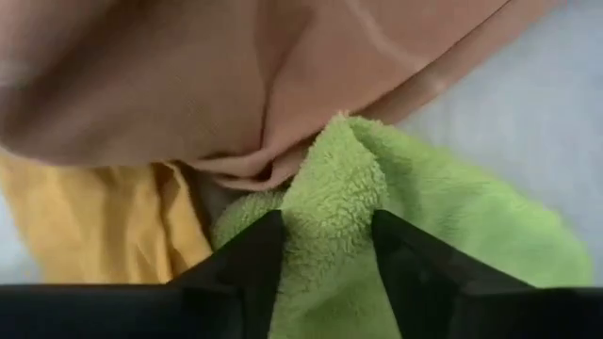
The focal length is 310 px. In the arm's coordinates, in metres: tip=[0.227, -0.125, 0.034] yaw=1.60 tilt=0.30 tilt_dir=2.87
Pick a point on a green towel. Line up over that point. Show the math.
Green towel: pixel (334, 226)
Going straight down, the gripper lands at: (331, 225)
Error right in the image ≈ -0.002 m
Error up in the image ≈ 0.003 m
Image right, in the arm's axes = (cos(yaw), sin(yaw)) = (cos(1.60), sin(1.60)) = (-0.029, 1.000)
Image up, in the arm's axes = (-sin(yaw), cos(yaw)) = (-1.000, -0.029)
Move = error right * image right + error up * image up = -0.002 * (-0.029, 1.000) + 0.003 * (-1.000, -0.029) = (-0.003, -0.002) m
Goal = tip + move = (0.227, -0.125) + (-0.003, -0.002) = (0.224, -0.127) m
Distance to move = sqrt((-0.003)^2 + (-0.002)^2) = 0.004 m
Lined up before moving (within 0.02 m)? 0.004 < 0.02, so yes
